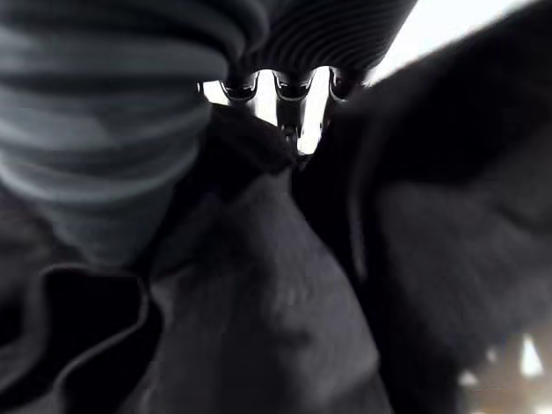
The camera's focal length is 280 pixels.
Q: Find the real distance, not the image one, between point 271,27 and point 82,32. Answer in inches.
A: 3.4 inches.
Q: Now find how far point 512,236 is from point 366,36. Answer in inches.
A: 3.0 inches.
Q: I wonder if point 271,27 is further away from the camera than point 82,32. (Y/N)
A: Y.
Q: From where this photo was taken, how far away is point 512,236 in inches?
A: 2.3 inches.
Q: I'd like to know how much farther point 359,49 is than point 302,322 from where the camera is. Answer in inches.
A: 1.7 inches.
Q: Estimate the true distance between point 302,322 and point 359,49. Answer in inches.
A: 3.7 inches.
